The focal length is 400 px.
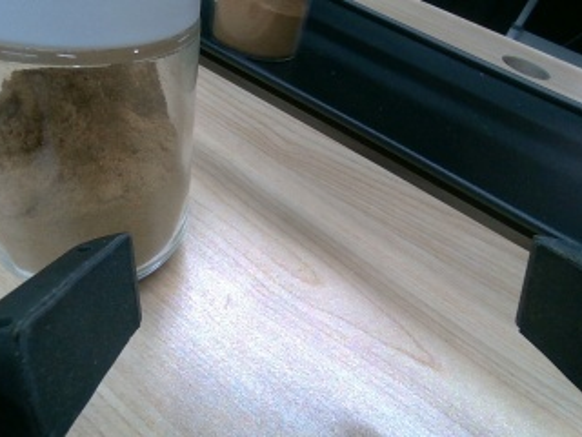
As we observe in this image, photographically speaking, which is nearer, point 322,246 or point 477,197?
point 322,246

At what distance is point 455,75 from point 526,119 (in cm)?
6.2

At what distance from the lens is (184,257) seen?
0.129 meters

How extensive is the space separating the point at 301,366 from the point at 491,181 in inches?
5.79

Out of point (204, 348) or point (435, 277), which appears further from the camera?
point (435, 277)

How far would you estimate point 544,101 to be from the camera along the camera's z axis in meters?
0.311

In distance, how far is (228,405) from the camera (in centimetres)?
10.0

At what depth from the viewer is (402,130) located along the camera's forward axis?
216mm

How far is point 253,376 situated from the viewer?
4.21 inches

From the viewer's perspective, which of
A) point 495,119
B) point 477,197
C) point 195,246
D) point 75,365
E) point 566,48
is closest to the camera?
point 75,365

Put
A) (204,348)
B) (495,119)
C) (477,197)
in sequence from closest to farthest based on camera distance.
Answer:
(204,348) → (477,197) → (495,119)

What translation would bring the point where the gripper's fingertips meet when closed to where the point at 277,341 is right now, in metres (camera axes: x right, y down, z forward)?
(-0.013, 0.029, 0.004)

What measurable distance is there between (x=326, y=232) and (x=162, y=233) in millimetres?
63

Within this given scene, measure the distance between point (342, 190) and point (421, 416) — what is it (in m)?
0.095

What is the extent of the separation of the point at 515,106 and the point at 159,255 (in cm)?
27.7

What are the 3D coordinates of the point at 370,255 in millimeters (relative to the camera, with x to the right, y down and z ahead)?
(30, 14, 150)

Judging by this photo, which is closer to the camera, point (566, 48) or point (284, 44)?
point (284, 44)

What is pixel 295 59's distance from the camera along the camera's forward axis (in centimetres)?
25.0

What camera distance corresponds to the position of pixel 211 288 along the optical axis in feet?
0.404

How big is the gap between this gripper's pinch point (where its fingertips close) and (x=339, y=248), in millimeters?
38

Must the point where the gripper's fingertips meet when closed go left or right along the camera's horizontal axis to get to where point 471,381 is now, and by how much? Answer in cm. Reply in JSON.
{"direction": "right", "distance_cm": 4.7}

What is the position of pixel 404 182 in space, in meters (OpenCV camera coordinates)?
(0.055, -0.017, 0.191)

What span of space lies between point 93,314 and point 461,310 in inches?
4.76

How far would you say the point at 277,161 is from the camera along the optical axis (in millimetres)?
179

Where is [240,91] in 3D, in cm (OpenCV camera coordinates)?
(-2.7, -6.9, 21.6)

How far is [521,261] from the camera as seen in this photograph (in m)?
0.171

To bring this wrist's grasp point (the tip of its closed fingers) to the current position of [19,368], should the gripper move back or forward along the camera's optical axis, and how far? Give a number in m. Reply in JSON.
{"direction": "back", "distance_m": 0.057}
